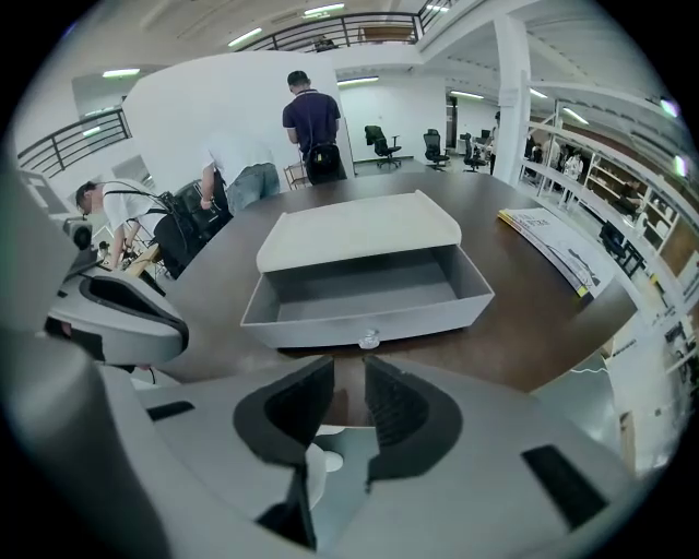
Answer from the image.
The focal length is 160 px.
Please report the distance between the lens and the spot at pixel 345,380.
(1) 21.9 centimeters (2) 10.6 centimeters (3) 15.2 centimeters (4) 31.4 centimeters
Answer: 3
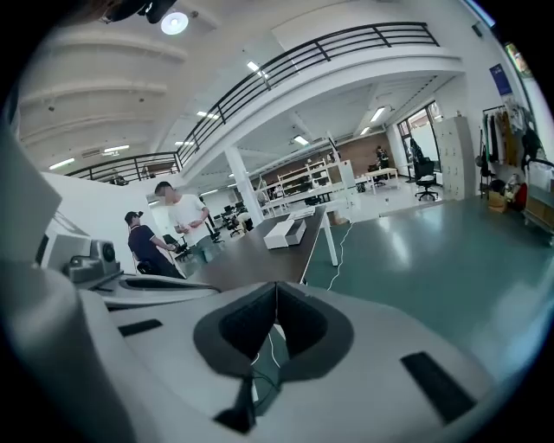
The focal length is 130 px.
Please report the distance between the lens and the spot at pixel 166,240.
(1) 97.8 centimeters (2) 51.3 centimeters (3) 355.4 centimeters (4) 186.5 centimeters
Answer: 3
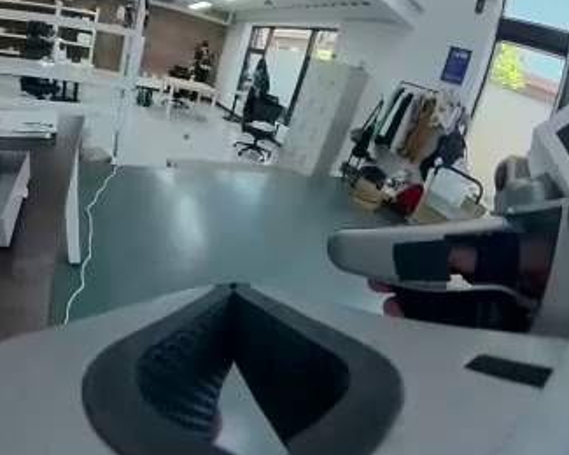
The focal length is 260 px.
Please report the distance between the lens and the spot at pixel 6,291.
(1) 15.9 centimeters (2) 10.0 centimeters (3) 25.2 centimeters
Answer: 3
